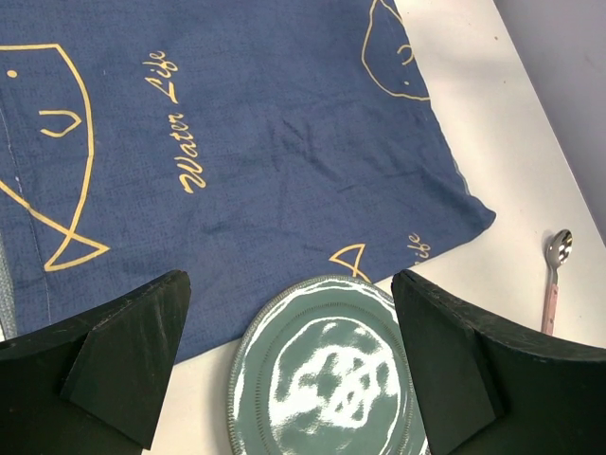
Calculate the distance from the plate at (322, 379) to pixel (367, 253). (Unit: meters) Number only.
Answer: 0.14
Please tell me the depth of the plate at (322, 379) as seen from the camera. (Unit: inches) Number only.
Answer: 14
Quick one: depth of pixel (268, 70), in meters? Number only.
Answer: 0.41
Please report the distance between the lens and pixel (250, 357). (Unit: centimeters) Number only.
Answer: 31
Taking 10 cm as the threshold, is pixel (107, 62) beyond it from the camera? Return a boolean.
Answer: True
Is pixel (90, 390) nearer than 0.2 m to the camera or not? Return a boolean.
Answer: True
